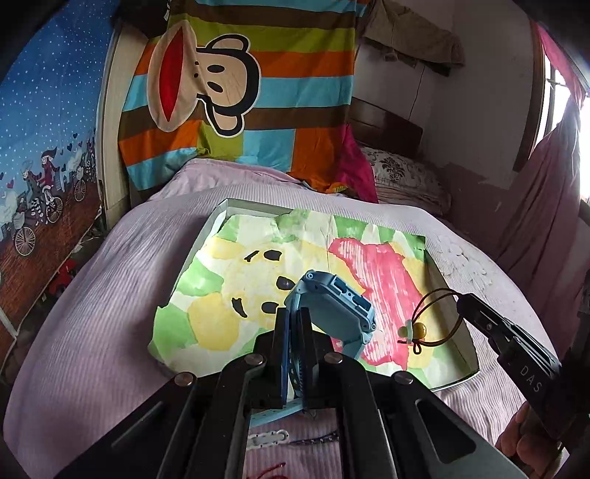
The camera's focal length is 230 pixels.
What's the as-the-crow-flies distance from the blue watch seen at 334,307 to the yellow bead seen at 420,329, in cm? roughly 19.3 cm
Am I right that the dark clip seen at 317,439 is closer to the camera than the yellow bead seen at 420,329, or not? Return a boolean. True
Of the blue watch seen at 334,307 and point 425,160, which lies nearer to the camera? The blue watch seen at 334,307 is the nearer one.
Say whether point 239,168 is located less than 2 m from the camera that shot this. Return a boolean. True
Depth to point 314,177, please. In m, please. Estimated at 1.049 m.
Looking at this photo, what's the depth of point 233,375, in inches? 2.6 in.
